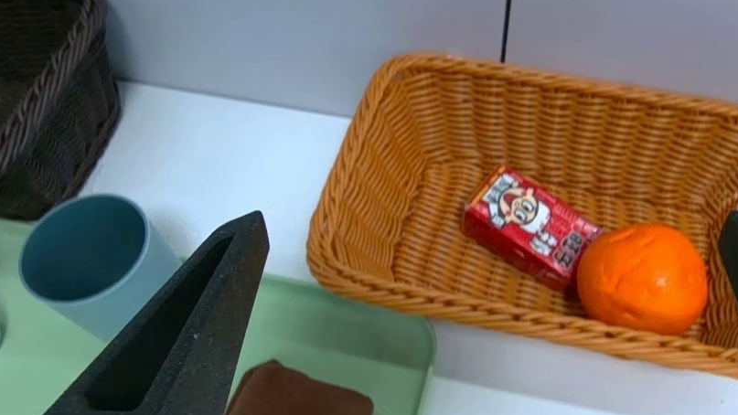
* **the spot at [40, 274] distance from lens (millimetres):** 360
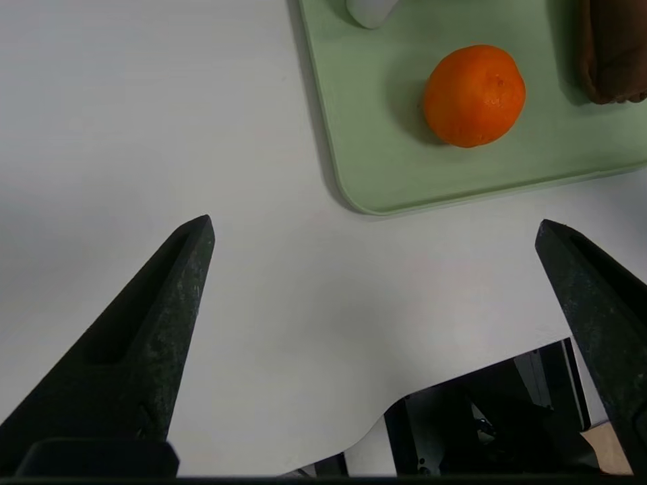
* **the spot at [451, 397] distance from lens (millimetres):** 458
